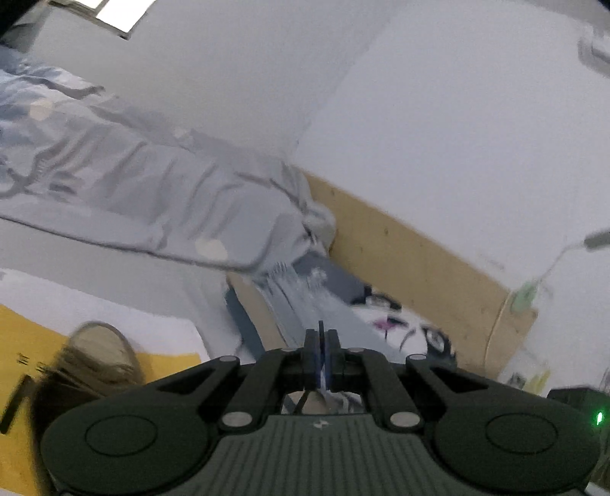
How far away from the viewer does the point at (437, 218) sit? Approx. 1063 millimetres.
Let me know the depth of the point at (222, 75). Approx. 1053 millimetres.
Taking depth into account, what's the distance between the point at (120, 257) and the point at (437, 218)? Approx. 1065 millimetres.
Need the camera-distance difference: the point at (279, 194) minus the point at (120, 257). Approx. 658 millimetres.
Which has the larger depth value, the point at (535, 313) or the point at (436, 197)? The point at (436, 197).
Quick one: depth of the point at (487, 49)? Approx. 1015 millimetres.
